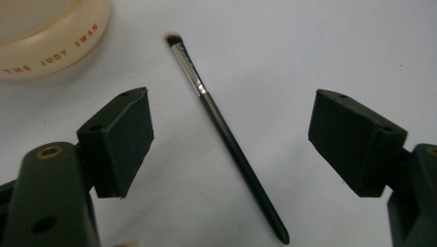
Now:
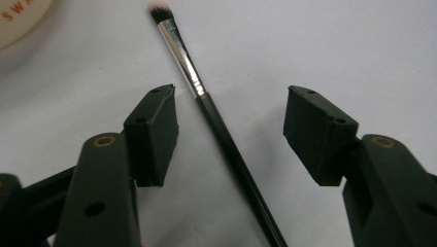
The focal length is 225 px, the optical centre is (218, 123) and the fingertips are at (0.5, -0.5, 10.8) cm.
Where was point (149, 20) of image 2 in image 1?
[166, 44]
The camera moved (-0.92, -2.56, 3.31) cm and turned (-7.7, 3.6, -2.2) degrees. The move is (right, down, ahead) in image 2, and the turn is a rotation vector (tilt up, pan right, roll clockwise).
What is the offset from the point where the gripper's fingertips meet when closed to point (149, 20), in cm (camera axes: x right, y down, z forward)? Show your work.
Match in image 1: (166, 44)
Lens distortion: small
With the camera's turn undone = (166, 44) rotated by (7.7, -3.6, 2.2) degrees = (151, 4)
Disparity in y = 4 - 20 = -16 px
Pixels from centre = 4 - 123 = -119 px
Depth = (focal length * move down - pixels from centre * move ahead) / disparity = (225 * (-2.56) - (-119) * 3.31) / (-16) = (-576 - (-393.89)) / (-16) = -182.11 / (-16) = 11.4 cm
Right of the camera = (x - centre x) * depth / focal length = (149 - 218) * 11.4 / 225 = -3.5 cm
Down from the camera = (y - centre y) * depth / focal length = (20 - 123) * 11.4 / 225 = -5.2 cm
From the fingertips = (right, down, depth) - fingertips = (-3.5, -5.2, 11.4) - (0.5, -0.5, 10.8) = (-4.0, -4.7, 0.6) cm
If I closed now, would that point be between the fingertips? no
